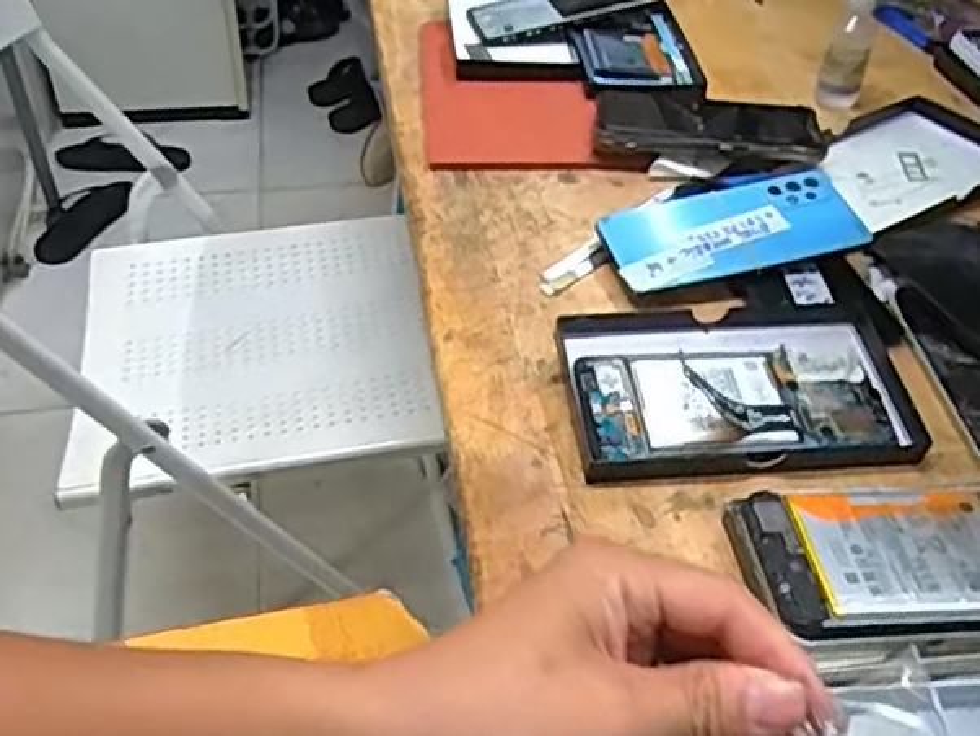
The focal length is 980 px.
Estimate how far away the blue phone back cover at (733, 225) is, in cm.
61.5
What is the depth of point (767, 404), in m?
0.511
